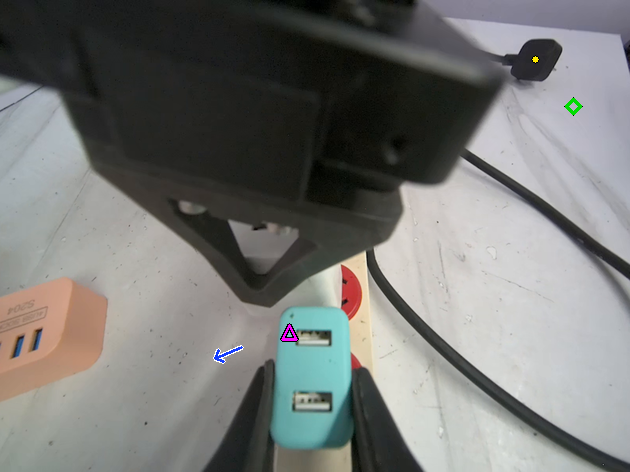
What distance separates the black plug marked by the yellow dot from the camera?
0.277 m
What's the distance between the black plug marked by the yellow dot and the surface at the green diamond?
0.060 m
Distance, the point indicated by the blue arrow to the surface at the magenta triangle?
0.111 m
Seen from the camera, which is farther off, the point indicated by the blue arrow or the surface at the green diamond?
the surface at the green diamond
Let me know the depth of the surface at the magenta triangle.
0.081 m
